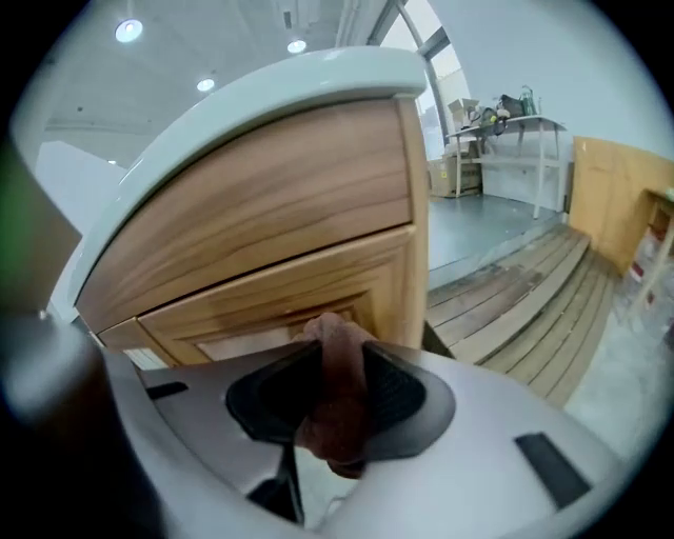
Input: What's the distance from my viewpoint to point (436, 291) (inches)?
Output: approximately 25.8 in
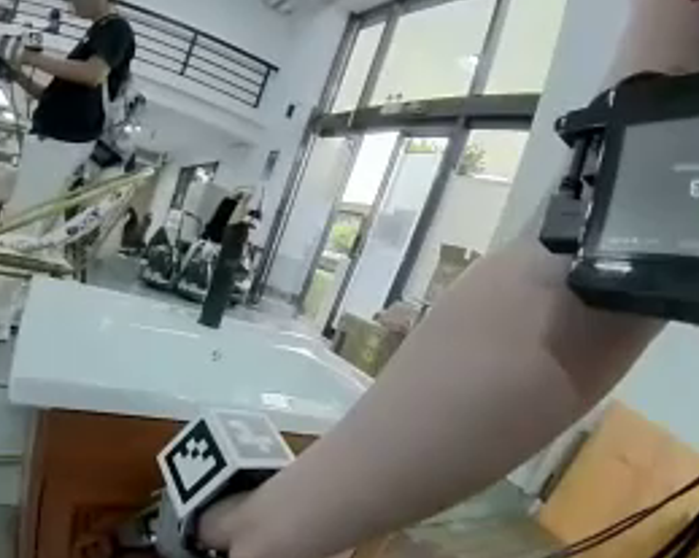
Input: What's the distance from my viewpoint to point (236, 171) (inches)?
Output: approximately 240.6 in
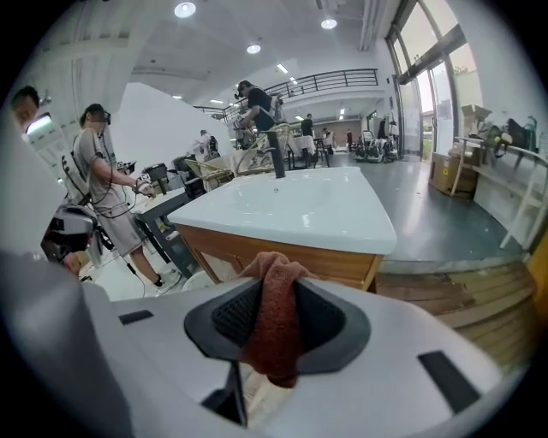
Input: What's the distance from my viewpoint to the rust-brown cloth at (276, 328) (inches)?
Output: approximately 3.8 in
